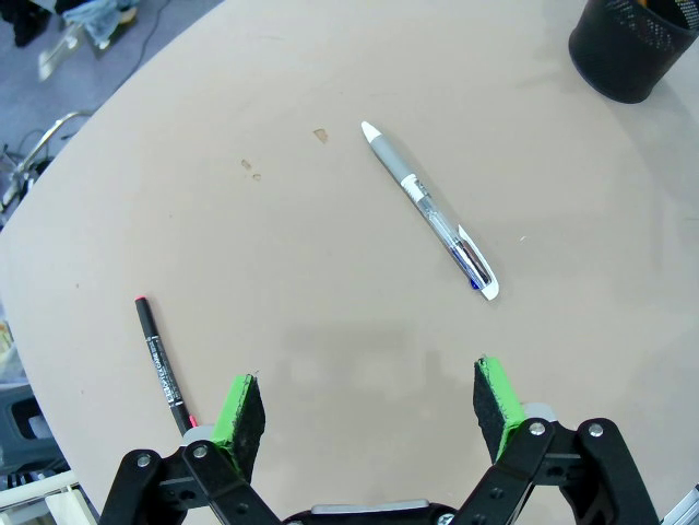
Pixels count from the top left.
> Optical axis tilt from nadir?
12°
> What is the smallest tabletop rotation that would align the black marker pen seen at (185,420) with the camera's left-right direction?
66°
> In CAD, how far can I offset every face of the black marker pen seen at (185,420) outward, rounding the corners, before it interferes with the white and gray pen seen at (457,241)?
19.5 centimeters
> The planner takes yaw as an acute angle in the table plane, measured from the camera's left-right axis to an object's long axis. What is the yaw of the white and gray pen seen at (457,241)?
56°
